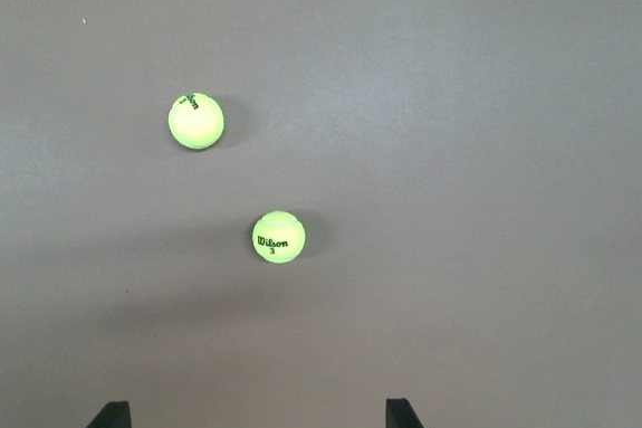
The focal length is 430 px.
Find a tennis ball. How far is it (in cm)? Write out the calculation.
Pixel: (197, 122)
Endpoints: (196, 93), (196, 149)
Apparent size = 149 - 93 = 56 px
Physical size ≈ 6.6 cm
Depth = focal length * physical size / apparent size = 430 * 6.6 / 56 = 50.7 cm
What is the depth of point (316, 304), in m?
0.628
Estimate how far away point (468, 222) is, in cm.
60.1
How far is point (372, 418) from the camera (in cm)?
66.5
